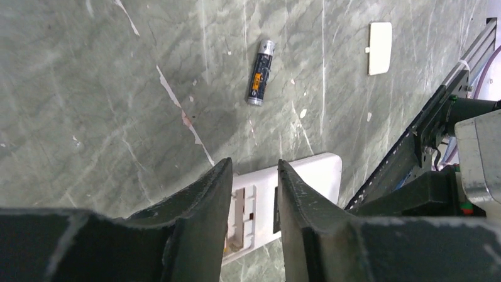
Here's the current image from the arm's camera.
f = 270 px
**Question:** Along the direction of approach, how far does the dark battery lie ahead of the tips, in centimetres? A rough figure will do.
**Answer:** around 7 cm

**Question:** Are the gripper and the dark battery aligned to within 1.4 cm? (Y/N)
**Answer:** N

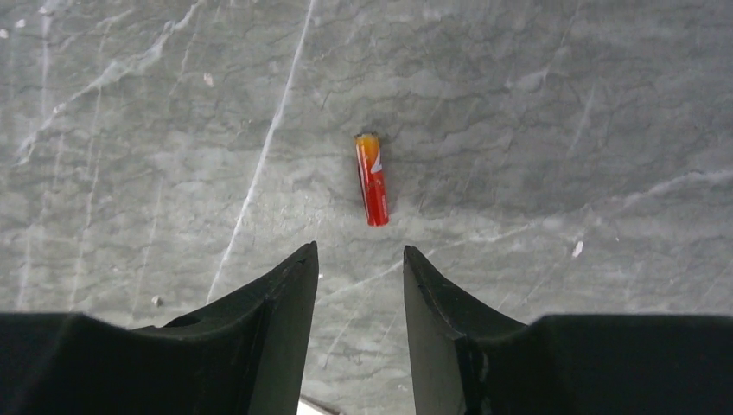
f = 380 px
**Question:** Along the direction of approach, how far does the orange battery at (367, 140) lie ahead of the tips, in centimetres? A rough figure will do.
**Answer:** around 4 cm

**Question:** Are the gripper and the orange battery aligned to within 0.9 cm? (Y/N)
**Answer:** N

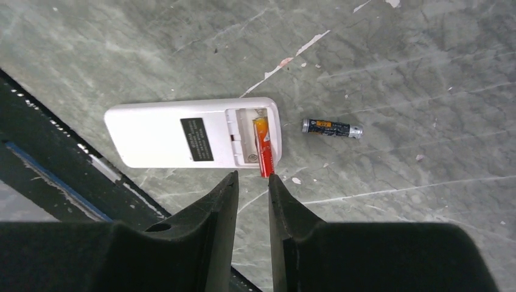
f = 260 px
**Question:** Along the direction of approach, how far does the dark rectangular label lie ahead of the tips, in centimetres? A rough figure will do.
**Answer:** around 5 cm

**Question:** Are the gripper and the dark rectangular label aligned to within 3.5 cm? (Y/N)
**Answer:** N

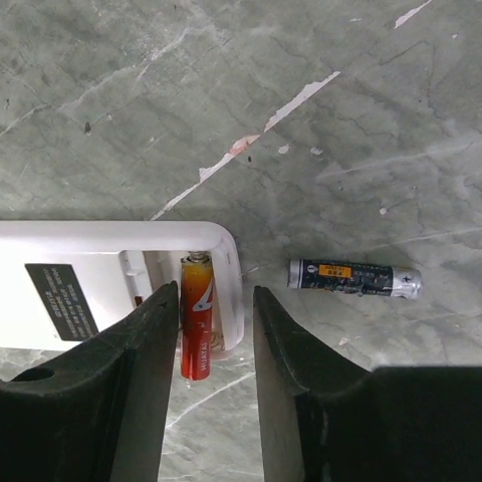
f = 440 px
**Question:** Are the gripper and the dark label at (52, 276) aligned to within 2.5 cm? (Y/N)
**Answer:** N

